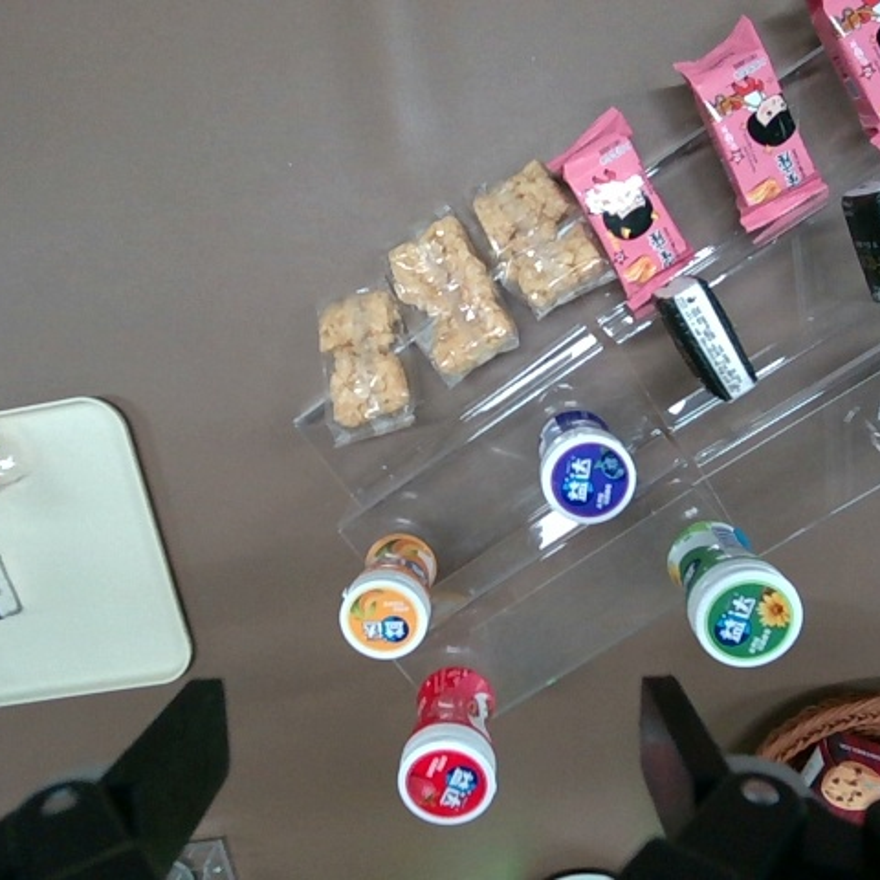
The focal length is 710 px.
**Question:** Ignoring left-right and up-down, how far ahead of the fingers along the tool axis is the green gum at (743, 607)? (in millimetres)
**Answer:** 201

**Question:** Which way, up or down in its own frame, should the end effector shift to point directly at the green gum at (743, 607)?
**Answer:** down

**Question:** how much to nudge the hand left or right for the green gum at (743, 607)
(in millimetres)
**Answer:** 141 to the right

